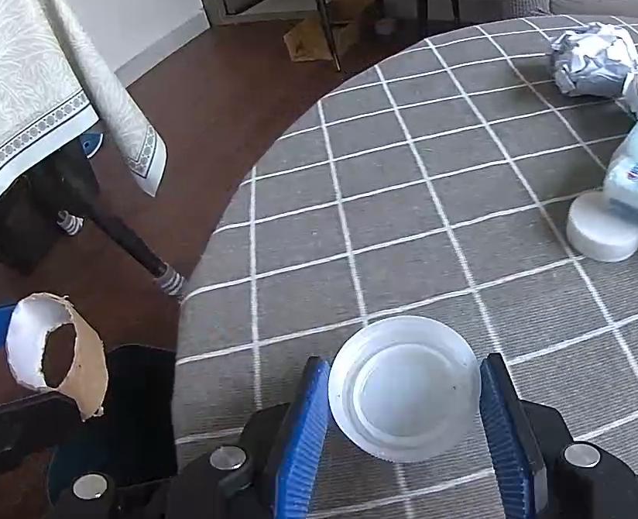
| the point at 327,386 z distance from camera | 0.123 m |
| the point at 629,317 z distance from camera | 0.137 m |
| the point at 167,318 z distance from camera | 0.925 m |
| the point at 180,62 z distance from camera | 1.965 m |
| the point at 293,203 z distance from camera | 0.219 m |
